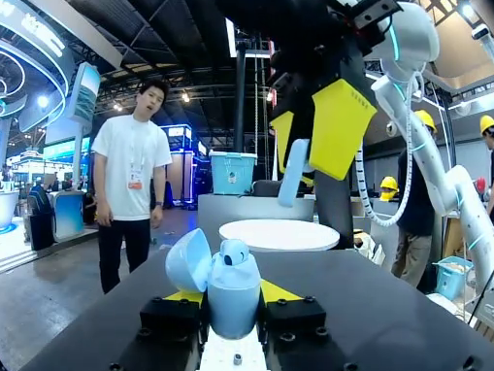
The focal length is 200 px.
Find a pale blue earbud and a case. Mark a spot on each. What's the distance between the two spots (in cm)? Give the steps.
Pale blue earbud: pixel (294, 173), depth ≈ 8.2 cm
Case: pixel (234, 286), depth ≈ 8.5 cm
Gap in the image plane ≈ 5.5 cm
Depth gap = 8.5 − 8.2 = 0.3 cm
Total distance = √(gap in the image plane² + depth gap²) = √(5.5² + 0.3²) = 5.5 cm
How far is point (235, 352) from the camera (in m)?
0.207
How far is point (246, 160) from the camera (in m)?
1.495
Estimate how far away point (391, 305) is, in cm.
26.7
